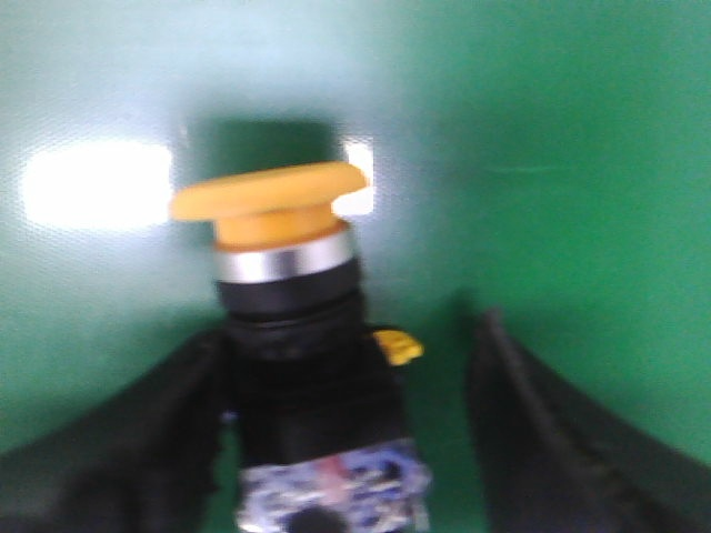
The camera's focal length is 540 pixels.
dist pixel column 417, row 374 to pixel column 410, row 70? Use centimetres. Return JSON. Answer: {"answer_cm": 7.5}
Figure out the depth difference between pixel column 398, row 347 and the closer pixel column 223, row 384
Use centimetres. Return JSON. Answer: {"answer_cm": 2.3}
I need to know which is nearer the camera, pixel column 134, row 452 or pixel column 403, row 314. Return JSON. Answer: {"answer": "pixel column 134, row 452"}
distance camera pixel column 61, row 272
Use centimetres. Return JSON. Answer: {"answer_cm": 12.3}
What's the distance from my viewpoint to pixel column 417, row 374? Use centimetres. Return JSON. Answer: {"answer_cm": 13.8}
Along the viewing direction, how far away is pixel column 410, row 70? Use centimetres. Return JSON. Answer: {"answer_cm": 12.7}
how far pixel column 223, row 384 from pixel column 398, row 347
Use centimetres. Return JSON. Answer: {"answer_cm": 4.2}
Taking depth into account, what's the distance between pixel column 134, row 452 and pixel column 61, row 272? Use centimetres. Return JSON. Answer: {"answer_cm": 6.3}
